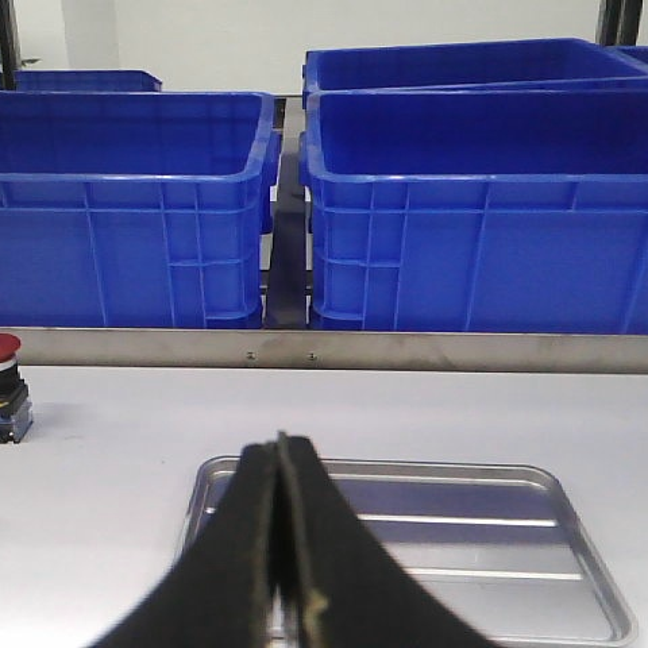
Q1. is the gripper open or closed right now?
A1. it looks closed, with the dark fingers meeting in the middle.

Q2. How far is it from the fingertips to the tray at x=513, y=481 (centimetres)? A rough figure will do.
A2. 37 centimetres

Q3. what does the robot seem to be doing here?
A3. unclear, maybe reaching toward the table

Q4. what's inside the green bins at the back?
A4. the bins at the back are blue, not green, and i can't see anything in them.

